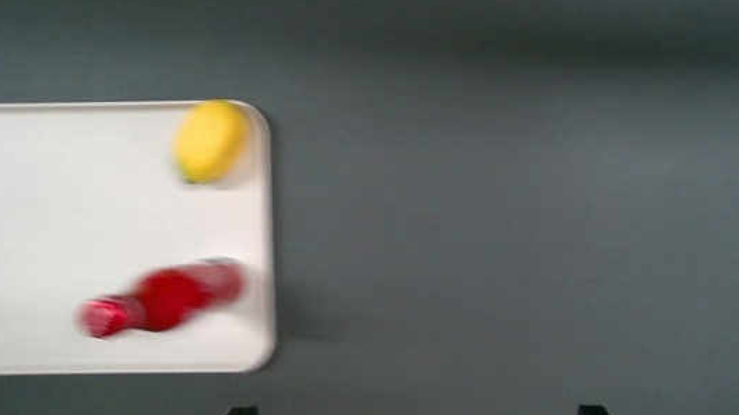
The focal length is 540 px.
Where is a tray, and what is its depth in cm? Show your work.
Location: (77, 189)
Endpoints: (131, 103), (134, 372)
Size in the image = sqrt((134 - 131)**2 + (372 - 103)**2) = 269 px
Physical size ~ 27.2 cm
Depth = focal length * physical size / size in the image = 540 * 27.2 / 269 = 54.6 cm
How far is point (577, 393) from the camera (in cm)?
54.4
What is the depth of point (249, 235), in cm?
53.9
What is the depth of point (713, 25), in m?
0.544
